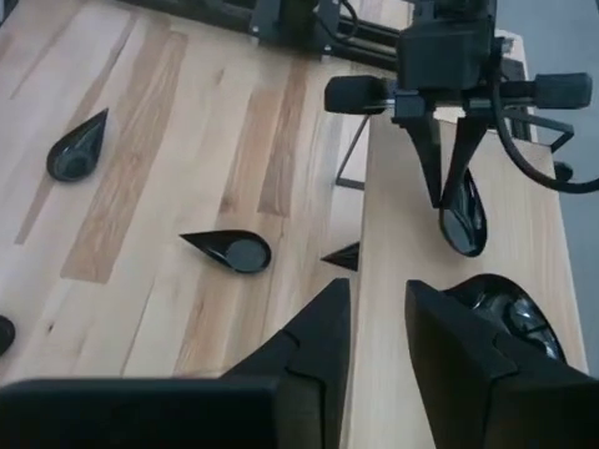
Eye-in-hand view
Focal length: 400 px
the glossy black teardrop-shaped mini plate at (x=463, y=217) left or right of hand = right
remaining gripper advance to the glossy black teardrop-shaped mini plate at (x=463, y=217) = 22.0 centimetres
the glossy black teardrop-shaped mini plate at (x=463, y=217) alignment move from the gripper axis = right 9.1 centimetres / down 5.4 centimetres
